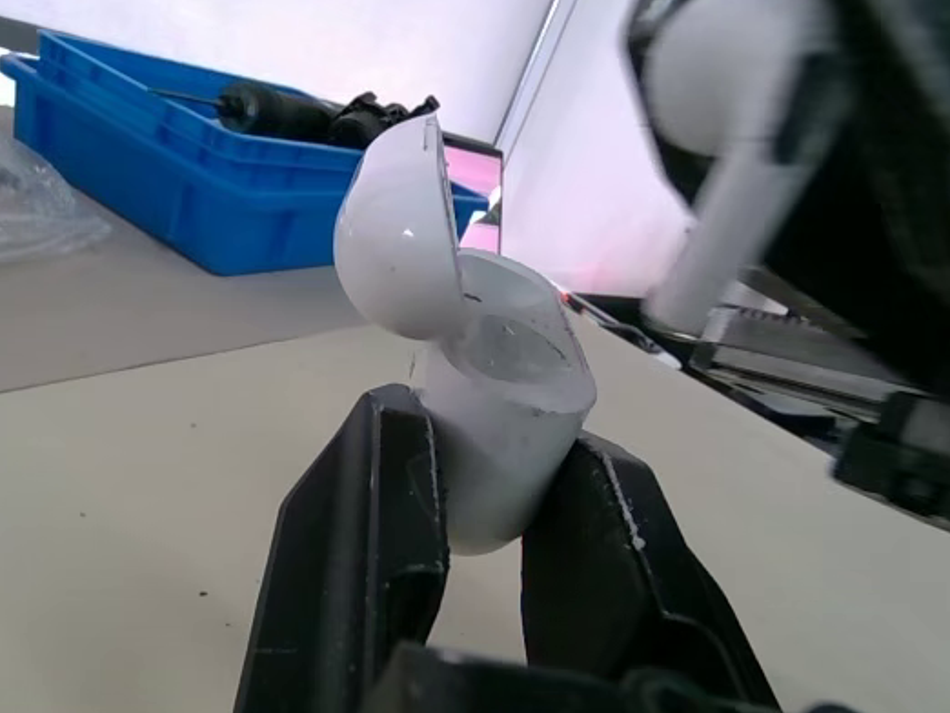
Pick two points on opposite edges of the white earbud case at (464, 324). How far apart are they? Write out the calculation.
Real size: about 4.5 cm
Edge pixels: (386, 133), (538, 501)
Apparent size = sqrt((538 - 386)^2 + (501 - 133)^2) = 398 px
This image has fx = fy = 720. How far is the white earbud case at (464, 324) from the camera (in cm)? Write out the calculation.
Distance = focal length * real size / apparent size = 720 * 4.5 / 398 = 8.1 cm
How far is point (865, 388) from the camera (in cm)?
9.8
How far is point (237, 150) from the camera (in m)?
0.403
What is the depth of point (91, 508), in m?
0.236
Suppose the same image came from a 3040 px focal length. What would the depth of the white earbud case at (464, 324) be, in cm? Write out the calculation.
Distance = focal length * real size / apparent size = 3040 * 4.5 / 398 = 34.4 cm
